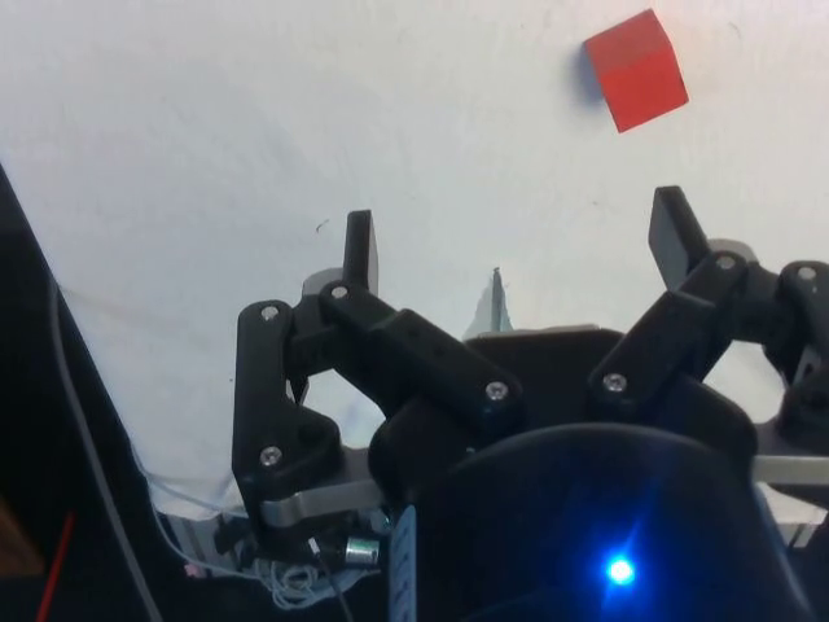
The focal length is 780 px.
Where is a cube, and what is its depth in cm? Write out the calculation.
Pixel: (636, 69)
Opposite edges: (617, 25), (657, 116)
Size in the image = √((657 - 617)² + (116 - 25)²) = 99 px
Physical size ≈ 6.8 cm
Distance from the camera = focal length · physical size / size in the image = 780 · 6.8 / 99 = 53.6 cm
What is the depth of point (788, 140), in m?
0.607
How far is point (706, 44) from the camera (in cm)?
55.2
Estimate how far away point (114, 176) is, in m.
0.611
